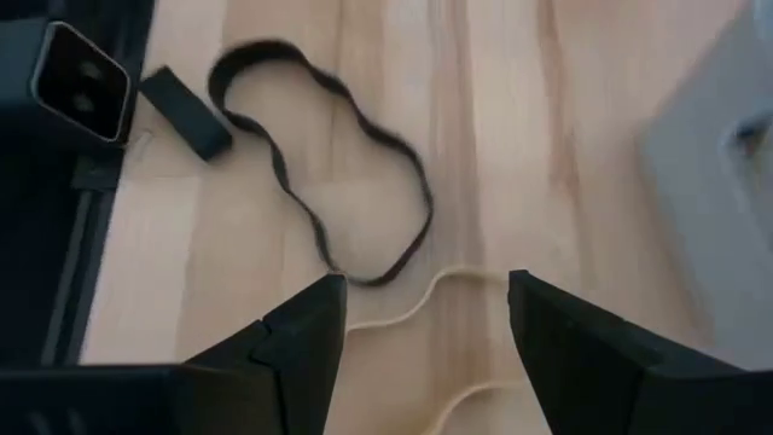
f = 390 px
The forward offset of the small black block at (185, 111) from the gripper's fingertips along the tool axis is 0.107 meters.
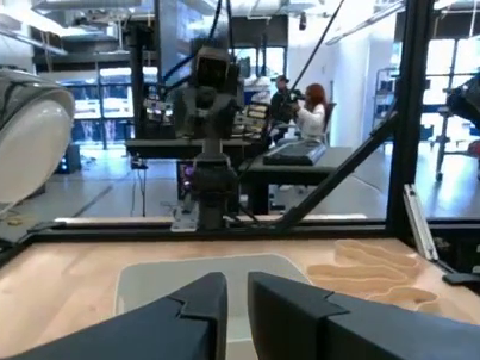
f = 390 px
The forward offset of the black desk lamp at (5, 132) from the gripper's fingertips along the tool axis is 0.183 meters.
